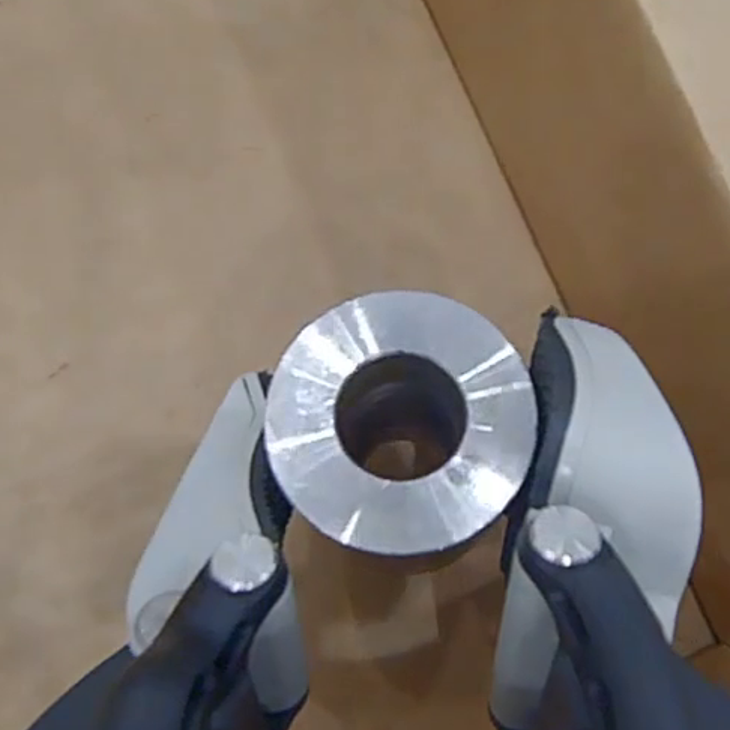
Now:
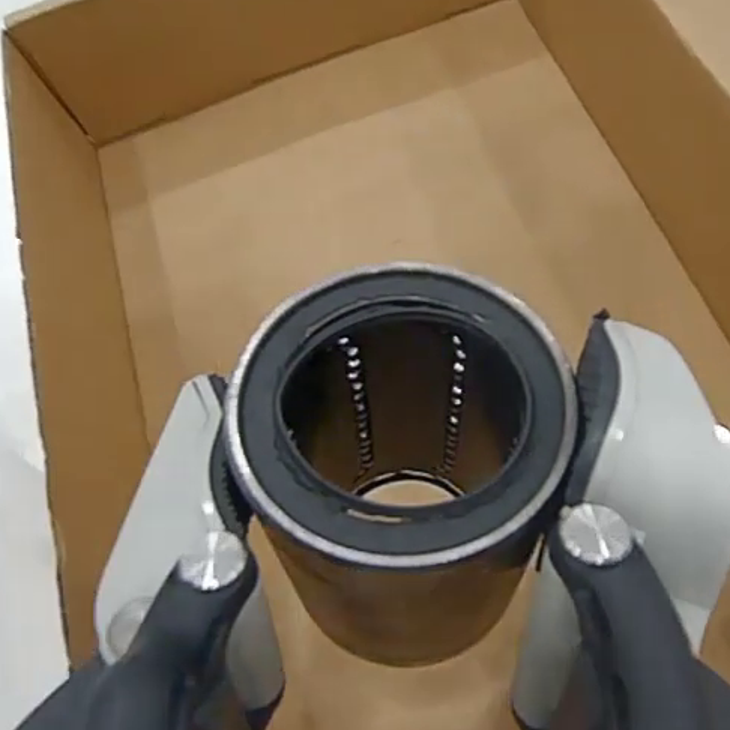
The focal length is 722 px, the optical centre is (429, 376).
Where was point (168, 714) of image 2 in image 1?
on the gripper
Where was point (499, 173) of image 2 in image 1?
out of view
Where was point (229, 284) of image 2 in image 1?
out of view
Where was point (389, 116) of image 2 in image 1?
out of view
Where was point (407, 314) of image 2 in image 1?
moved
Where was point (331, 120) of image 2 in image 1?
out of view
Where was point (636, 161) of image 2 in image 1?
out of view
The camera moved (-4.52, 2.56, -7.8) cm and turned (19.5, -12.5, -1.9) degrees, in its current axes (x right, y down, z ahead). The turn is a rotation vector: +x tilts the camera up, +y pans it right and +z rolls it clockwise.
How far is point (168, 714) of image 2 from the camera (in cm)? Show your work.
Same point in image 1: it moves with the camera, so can't triangulate
Depth by eye: about 7.1 cm
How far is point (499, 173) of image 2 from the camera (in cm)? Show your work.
Same point in image 1: out of view, so can't triangulate
Depth by eye: about 28.3 cm
